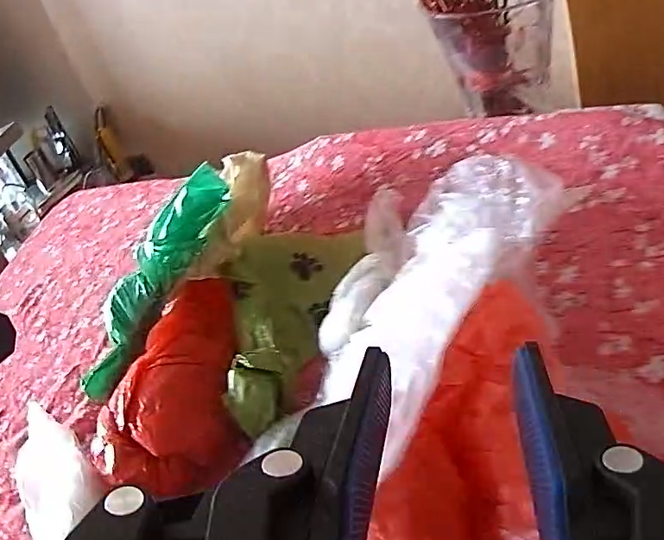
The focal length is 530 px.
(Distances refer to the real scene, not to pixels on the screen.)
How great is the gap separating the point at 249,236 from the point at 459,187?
11.8 cm

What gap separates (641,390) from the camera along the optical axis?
0.171 metres

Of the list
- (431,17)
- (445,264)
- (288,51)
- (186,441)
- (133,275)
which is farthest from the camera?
(288,51)

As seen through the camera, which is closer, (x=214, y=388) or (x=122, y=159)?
(x=214, y=388)

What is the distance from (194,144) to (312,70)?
352 millimetres

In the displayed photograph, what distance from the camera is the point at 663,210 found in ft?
0.722

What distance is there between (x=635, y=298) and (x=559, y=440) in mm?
147

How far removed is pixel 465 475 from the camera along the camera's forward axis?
0.154m

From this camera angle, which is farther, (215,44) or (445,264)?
(215,44)

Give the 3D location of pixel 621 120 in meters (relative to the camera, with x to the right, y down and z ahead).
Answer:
(0.160, -0.084, 0.259)

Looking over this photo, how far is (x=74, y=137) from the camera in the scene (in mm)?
1227

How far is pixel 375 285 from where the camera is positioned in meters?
0.226

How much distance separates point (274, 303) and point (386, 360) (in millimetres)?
146

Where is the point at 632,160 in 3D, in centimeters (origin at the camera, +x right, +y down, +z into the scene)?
(15.7, -5.7, 24.5)

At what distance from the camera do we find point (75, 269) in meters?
0.411

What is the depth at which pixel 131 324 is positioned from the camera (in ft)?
0.852

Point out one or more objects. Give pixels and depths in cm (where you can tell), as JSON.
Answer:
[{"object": "clear bag", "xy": [455, 228]}, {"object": "red bag", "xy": [455, 496], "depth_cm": 15.0}, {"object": "olive paw-print bag", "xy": [291, 289], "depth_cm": 26.9}]

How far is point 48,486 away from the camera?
206 millimetres
